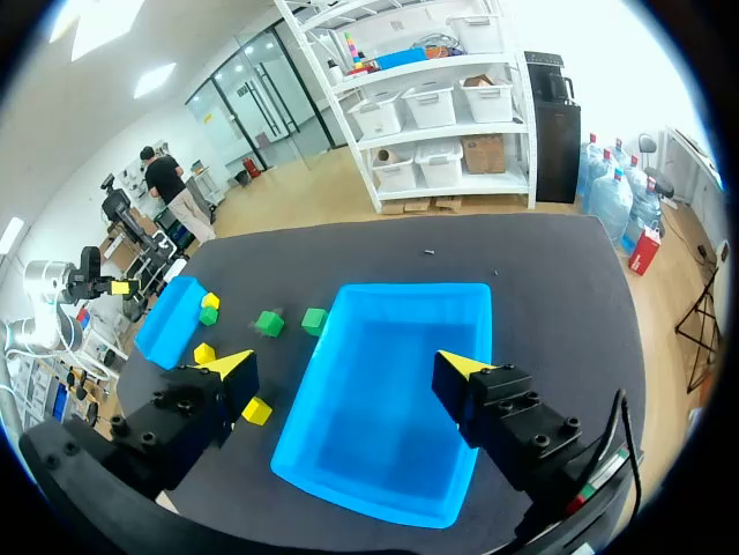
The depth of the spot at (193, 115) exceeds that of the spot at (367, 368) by 299.8 centimeters.
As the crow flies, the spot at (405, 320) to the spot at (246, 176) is 449.8 centimeters.
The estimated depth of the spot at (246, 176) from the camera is 389.4 centimeters.
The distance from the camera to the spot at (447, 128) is 109.8 centimeters.
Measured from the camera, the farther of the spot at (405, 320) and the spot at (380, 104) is the spot at (380, 104).
